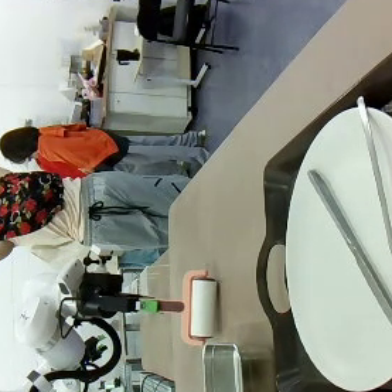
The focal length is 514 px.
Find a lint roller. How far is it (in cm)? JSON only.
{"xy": [201, 310], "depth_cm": 89.8}
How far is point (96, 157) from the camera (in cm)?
370.3
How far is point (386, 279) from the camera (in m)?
0.42
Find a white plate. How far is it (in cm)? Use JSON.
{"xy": [348, 279], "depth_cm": 48.5}
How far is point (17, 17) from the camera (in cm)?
398.1
